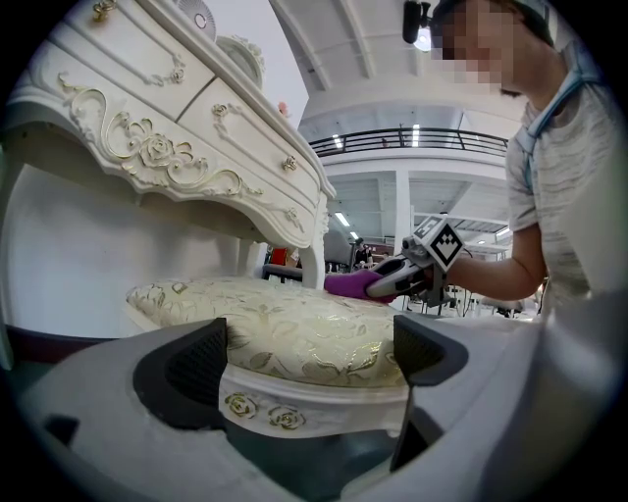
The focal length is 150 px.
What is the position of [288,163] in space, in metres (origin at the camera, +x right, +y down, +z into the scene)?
(-0.049, -0.175, 0.275)

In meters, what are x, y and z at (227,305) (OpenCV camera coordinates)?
(-0.074, 0.048, 0.113)

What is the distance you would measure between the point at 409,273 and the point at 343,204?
430.2cm

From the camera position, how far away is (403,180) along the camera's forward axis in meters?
2.155

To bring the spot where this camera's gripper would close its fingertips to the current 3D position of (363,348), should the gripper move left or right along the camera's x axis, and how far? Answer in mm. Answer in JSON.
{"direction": "right", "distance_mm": 27}

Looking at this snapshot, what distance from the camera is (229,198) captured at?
199 millimetres

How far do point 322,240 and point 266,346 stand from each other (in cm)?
44.1

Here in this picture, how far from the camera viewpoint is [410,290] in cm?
24.5

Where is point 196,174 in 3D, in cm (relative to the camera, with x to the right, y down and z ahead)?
(-14.7, -9.6, 14.8)

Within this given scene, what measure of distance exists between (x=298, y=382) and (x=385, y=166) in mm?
3059

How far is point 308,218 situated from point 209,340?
333 mm

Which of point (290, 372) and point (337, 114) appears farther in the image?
point (337, 114)

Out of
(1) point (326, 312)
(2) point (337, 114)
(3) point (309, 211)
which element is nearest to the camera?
(1) point (326, 312)

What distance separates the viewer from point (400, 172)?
2.192 meters

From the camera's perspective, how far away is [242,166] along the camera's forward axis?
21.0 centimetres

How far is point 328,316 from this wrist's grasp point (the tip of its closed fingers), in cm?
2.7

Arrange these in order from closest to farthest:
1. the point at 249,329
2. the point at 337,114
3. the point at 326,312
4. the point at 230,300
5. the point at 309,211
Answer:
the point at 249,329
the point at 230,300
the point at 326,312
the point at 309,211
the point at 337,114

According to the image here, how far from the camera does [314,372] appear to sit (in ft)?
0.253

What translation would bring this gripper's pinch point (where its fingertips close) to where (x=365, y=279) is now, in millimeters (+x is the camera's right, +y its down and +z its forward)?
(86, 2, 145)

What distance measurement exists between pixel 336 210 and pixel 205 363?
4.688 m

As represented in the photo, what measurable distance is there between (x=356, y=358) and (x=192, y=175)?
251mm

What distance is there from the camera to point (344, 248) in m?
1.045

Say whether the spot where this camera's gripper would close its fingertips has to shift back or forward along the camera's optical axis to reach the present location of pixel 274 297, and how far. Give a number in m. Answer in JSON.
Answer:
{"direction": "forward", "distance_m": 0.054}

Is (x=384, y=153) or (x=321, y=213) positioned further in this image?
(x=384, y=153)

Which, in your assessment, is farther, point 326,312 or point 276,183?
point 276,183

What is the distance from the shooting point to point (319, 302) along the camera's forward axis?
0.585 feet

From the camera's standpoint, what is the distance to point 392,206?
11.823 ft
